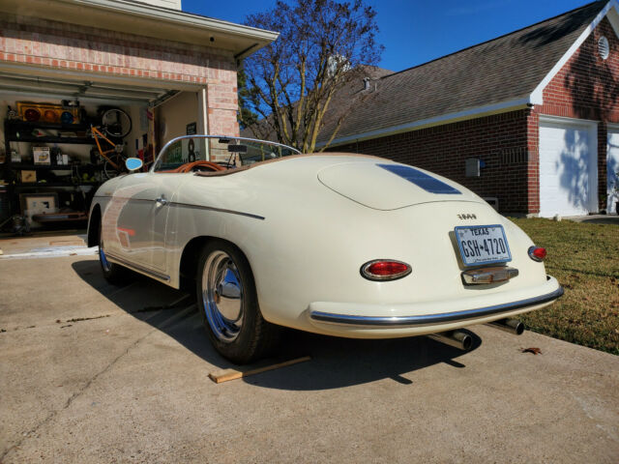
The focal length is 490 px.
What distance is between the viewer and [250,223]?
2506 mm

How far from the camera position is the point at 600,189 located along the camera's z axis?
11672 millimetres

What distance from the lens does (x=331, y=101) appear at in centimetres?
1752

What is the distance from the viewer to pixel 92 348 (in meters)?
3.06

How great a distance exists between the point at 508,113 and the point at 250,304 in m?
9.63

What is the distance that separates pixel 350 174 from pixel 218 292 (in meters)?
1.04

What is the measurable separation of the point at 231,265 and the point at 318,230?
0.74 metres

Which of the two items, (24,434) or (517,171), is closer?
(24,434)

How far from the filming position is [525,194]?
1016cm

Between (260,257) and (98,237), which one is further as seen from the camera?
(98,237)

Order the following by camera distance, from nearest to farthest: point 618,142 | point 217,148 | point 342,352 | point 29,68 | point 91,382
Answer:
point 91,382
point 342,352
point 217,148
point 29,68
point 618,142

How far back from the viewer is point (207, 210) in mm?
2850

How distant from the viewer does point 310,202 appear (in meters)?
2.42

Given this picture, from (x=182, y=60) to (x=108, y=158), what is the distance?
19.0 feet

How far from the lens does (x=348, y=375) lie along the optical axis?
2617 millimetres

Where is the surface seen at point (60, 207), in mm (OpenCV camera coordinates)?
(-6404, -634, 12609)

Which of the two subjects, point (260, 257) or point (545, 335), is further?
point (545, 335)

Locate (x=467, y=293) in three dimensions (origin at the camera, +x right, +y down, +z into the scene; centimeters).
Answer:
(75, 29, 232)

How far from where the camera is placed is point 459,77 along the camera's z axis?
516 inches

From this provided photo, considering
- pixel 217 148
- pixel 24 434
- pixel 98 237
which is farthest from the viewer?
pixel 98 237

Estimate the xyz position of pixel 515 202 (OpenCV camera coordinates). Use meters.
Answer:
(4.37, -0.63, 10.44)

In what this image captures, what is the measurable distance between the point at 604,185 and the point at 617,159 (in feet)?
3.41

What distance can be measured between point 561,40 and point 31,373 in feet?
40.7
